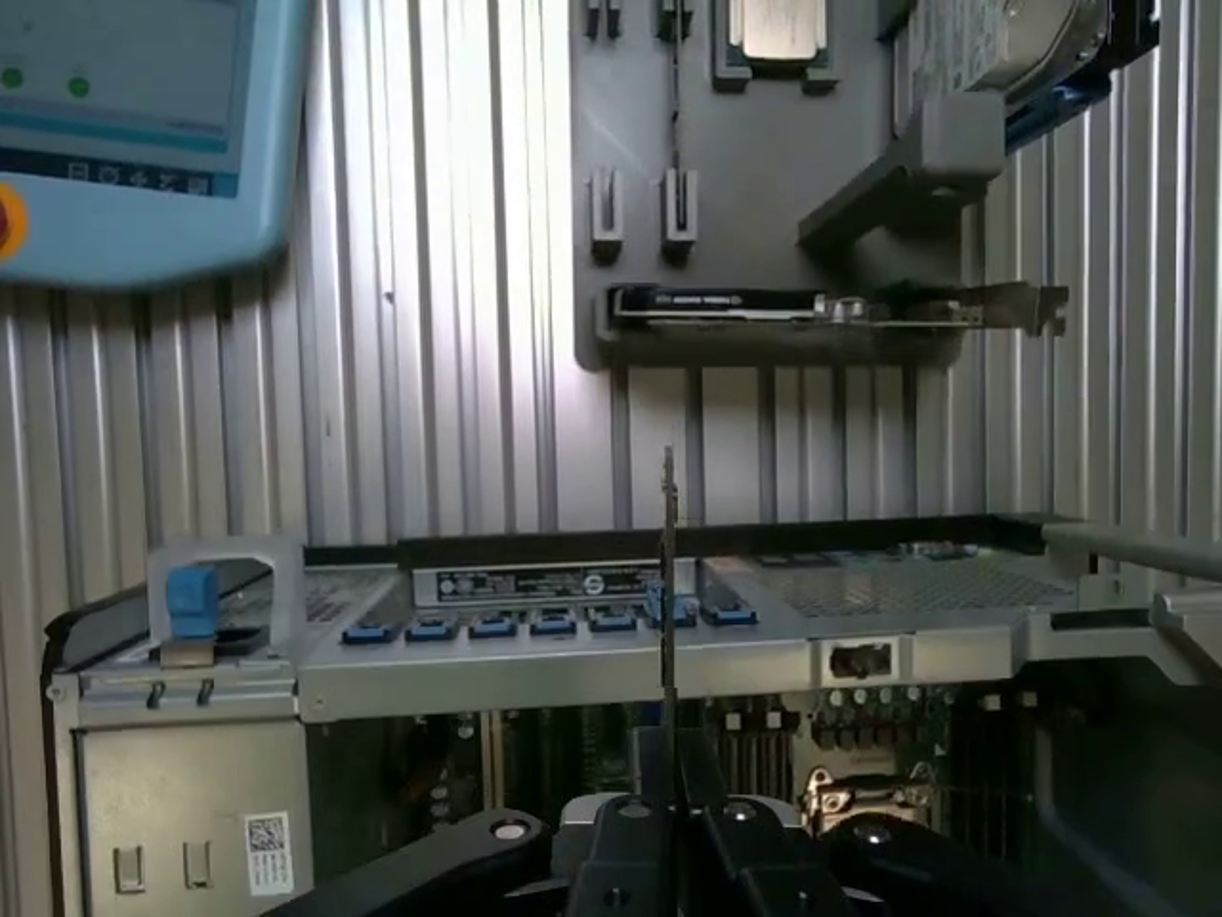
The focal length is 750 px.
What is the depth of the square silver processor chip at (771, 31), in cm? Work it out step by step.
Physical span: about 4.9 cm
Opposite edges: (730, 31), (825, 31)
Span in pixels = 825 - 730 = 95 px
Depth = focal length * physical span / span in pixels = 750 * 4.9 / 95 = 38.7 cm
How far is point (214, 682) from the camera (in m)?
0.22
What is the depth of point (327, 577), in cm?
35.3
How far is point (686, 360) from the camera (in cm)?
39.4
